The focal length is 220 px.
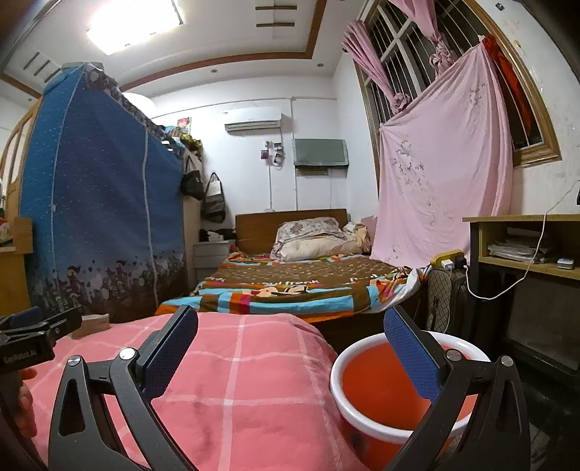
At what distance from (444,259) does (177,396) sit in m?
0.999

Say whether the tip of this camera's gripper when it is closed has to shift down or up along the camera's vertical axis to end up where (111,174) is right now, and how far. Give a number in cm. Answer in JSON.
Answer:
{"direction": "up", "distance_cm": 40.5}

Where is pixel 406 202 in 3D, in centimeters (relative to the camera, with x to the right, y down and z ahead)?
(91.6, -30.2, 153.0)

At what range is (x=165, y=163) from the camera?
5.275 ft

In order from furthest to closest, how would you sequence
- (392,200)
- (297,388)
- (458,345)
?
(392,200), (458,345), (297,388)

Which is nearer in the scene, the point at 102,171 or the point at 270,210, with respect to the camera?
the point at 102,171

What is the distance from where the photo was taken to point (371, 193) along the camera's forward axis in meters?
2.175

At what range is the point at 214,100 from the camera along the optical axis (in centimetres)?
273.4

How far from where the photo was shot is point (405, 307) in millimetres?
814

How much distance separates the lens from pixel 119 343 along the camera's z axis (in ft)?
0.955

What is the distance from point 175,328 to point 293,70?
12.153 feet

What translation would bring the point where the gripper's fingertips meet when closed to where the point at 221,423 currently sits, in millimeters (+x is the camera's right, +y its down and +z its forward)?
(-67, 145, 31)

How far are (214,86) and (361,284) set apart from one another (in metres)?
3.465

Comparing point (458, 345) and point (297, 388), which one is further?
point (458, 345)

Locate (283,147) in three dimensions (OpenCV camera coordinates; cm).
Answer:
(-5.9, -128.1, 283.6)

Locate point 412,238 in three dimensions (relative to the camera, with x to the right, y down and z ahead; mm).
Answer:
(912, -24, 1454)

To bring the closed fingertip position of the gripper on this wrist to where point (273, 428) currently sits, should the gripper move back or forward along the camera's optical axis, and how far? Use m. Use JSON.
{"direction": "forward", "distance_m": 0.029}

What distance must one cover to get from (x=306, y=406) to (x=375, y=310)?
701 millimetres

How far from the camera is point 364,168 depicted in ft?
7.447

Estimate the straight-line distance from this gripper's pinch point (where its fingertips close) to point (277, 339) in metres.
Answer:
0.248

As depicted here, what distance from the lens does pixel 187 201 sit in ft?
7.161

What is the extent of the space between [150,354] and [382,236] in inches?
79.21

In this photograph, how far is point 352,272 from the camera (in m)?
1.446

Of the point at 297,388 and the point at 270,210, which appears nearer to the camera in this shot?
the point at 297,388

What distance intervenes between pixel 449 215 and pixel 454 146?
0.415 meters

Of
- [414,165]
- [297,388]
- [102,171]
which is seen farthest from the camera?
[414,165]

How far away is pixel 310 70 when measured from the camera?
2693 millimetres
